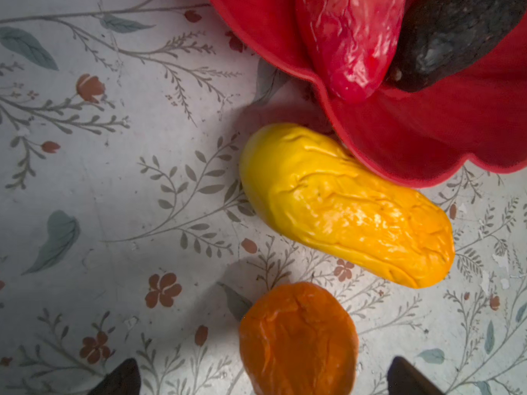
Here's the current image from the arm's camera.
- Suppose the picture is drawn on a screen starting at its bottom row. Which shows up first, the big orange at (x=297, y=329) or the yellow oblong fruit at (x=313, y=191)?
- the big orange
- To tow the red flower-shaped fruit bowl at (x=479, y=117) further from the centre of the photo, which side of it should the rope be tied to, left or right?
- right
